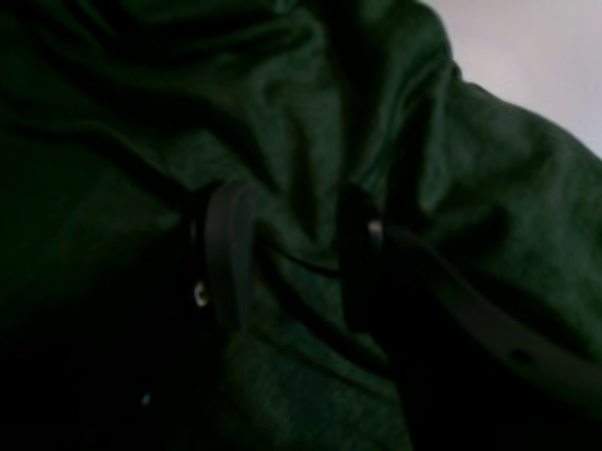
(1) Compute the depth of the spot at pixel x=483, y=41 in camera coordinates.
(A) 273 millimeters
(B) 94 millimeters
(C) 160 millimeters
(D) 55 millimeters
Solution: C
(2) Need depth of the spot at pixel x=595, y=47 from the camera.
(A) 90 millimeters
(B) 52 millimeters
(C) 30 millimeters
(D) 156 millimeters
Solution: D
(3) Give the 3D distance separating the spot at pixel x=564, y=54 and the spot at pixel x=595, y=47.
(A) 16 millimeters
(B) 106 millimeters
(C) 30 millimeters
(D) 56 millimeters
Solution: A
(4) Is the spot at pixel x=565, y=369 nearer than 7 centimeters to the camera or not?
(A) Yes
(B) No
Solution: A
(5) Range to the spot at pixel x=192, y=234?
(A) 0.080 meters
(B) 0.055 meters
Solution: A
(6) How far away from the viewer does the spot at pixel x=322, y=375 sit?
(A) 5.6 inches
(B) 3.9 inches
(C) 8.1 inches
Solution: A
